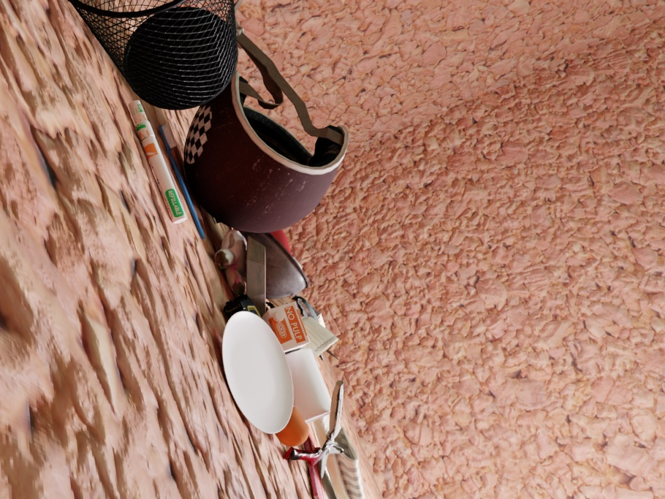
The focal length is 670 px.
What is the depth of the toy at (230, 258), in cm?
97.0
